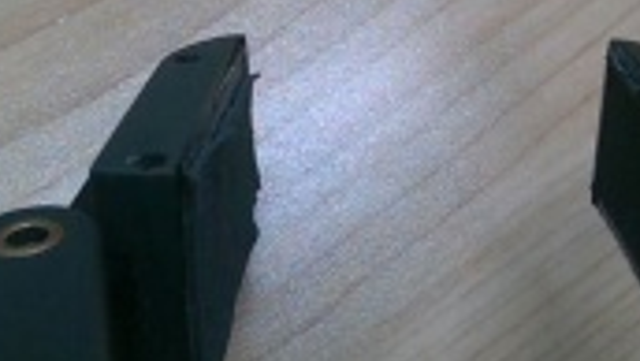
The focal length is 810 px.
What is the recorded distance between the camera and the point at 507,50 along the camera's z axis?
0.429 feet

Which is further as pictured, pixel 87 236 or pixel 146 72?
pixel 146 72

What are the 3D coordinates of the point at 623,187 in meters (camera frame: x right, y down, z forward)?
(0.037, 0.001, 0.097)

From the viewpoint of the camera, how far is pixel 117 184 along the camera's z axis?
0.07 meters

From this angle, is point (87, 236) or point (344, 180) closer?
point (87, 236)

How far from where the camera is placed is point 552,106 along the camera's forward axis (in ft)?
0.42

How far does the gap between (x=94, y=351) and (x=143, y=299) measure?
1.8 centimetres

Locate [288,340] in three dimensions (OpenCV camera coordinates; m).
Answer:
(-0.004, 0.021, 0.112)

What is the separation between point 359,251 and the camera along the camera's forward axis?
0.384ft

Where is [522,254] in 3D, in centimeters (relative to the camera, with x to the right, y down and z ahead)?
(3.0, 1.1, 11.9)

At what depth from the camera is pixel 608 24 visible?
0.14 meters

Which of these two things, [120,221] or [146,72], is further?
[146,72]

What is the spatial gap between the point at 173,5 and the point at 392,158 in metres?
0.04

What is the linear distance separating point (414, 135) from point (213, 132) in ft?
0.16

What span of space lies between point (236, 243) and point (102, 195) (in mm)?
21

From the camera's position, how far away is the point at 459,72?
0.13 meters

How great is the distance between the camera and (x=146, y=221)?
0.07m

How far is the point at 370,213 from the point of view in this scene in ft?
0.39

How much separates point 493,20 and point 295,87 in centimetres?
3.6

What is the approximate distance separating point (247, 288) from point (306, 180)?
1.8 cm

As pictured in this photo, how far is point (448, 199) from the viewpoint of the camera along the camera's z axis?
0.12 metres
